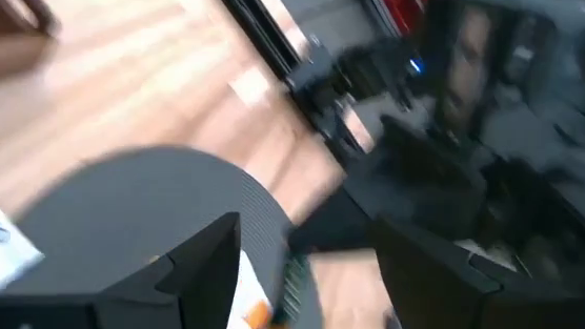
Operator: delta depth the point at (x=380, y=74) vs the point at (x=20, y=141)?
Robot: The point at (x=380, y=74) sits 26.2 cm further back.
Operator: Need depth of the point at (x=212, y=12) from the camera.
Robot: It's 49.6 cm away.
Operator: depth of the point at (x=356, y=52)
Robot: Its depth is about 52.2 cm.
Operator: Determine whether the point at (x=184, y=49) is positioned at a distance of less than 78 cm from the camera.
Robot: yep
Operator: Taking 8.2 cm as the threshold, is the point at (x=419, y=149) beyond it from the camera?
Robot: yep
Operator: Give me the range from the camera to the point at (x=289, y=61).
Robot: 59.6 cm.
